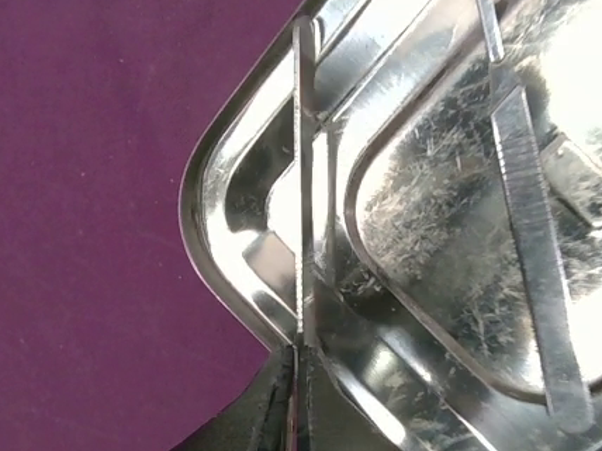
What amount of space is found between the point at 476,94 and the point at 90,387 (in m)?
0.166

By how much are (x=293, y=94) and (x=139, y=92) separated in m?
0.051

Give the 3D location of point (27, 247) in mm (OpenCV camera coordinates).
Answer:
(-98, 8, 201)

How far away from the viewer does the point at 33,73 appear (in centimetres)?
18.7

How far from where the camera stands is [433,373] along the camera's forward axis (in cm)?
15.6

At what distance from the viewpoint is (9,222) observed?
202 millimetres

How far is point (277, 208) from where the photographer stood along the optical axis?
165 millimetres

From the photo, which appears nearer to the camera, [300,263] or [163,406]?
[300,263]

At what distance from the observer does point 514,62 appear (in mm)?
137

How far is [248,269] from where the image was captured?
0.171m

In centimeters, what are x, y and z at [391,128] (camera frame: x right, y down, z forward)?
(2.5, -2.6, 15.0)

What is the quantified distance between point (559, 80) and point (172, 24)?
0.110 metres

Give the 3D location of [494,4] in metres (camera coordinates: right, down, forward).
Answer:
(0.048, -0.055, 0.137)

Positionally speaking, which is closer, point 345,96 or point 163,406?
point 345,96

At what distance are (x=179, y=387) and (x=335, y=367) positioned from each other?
61 millimetres

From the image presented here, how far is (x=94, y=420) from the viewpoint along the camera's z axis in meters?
0.204

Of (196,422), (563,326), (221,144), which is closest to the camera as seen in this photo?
(563,326)

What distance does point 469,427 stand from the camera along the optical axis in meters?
0.154

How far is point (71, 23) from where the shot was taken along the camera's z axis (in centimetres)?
17.9

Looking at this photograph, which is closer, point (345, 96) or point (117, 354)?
point (345, 96)

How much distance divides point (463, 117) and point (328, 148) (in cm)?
3.8

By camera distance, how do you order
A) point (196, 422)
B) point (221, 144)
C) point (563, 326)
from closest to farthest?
point (563, 326) < point (221, 144) < point (196, 422)

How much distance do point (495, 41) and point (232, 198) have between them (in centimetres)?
8.6
